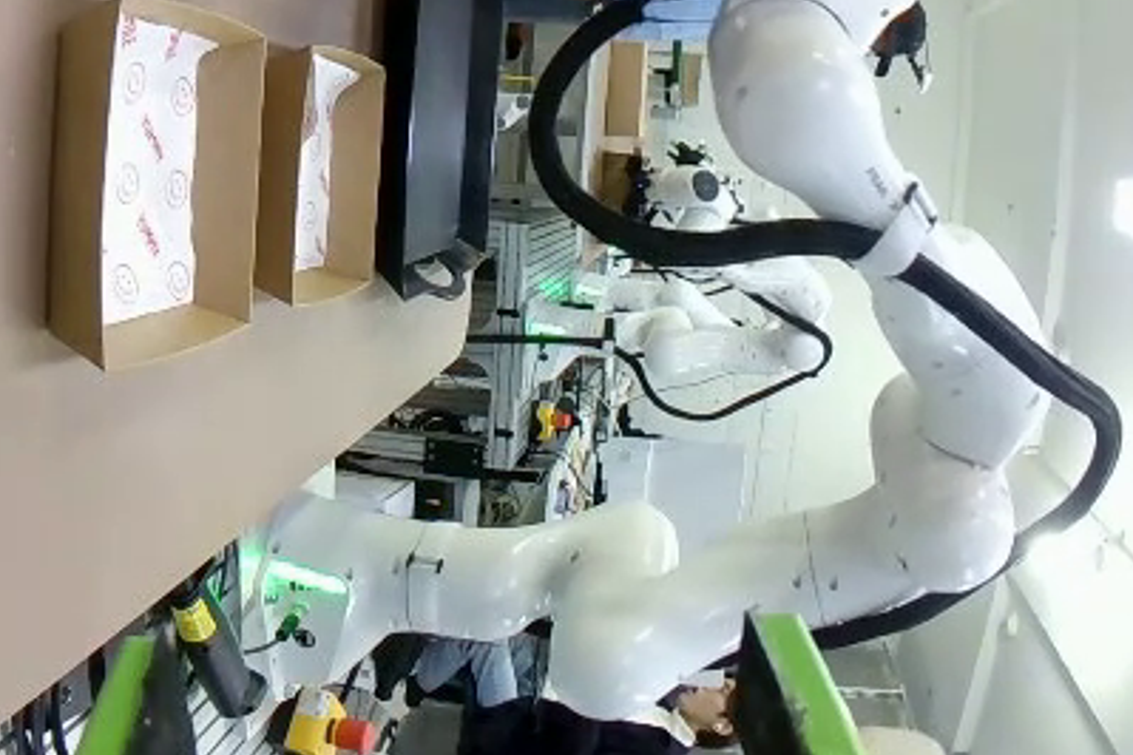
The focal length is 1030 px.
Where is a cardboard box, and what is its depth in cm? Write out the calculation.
Position in the image: (225, 166)
Edges: (144, 360), (165, 0)
Size in the image = √((165 − 144)² + (360 − 0)²) = 361 px
Actual size ≈ 15.5 cm
Distance = focal length × actual size ÷ size in the image = 1030 × 15.5 ÷ 361 = 44.2 cm
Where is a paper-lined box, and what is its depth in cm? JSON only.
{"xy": [163, 80], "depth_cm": 44.1}
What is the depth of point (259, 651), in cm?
87.7
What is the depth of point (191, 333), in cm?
46.3
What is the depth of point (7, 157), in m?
0.341
